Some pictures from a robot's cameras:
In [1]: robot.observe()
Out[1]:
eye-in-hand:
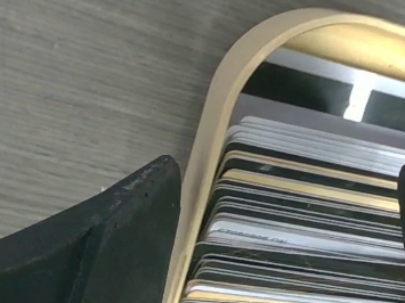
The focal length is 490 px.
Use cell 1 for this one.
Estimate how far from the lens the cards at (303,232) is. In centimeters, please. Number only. 17.0
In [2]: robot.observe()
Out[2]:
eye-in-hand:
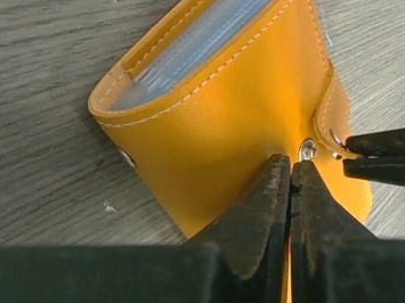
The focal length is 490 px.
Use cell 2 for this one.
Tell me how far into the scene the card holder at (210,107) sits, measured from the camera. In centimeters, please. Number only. 12.0
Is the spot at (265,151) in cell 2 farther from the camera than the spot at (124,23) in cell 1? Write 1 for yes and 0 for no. 0
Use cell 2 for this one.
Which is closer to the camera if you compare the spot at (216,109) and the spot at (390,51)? spot at (216,109)
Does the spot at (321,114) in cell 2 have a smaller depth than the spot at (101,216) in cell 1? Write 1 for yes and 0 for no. 0
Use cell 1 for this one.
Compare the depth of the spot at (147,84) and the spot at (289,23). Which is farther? spot at (147,84)
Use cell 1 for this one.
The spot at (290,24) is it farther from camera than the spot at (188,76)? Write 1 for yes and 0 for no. 0
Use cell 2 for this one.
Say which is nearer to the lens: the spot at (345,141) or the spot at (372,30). spot at (345,141)
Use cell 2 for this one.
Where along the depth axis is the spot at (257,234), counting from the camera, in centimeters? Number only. 8.8
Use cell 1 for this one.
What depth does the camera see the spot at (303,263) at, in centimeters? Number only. 17.3
